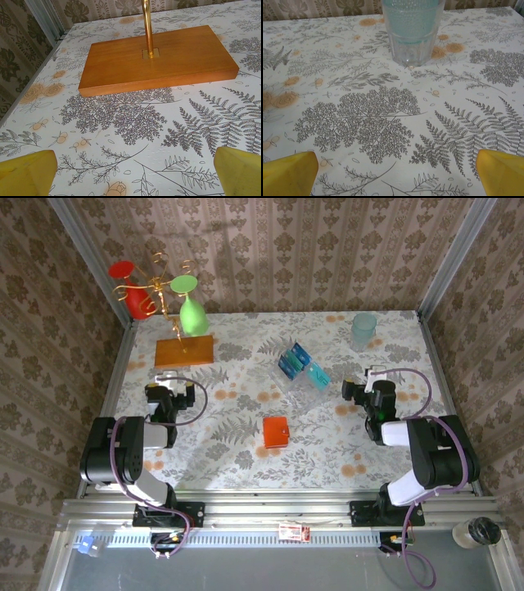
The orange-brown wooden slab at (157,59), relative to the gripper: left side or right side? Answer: Right, that's it.
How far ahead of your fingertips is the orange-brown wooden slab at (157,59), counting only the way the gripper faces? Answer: About 166mm along the axis.
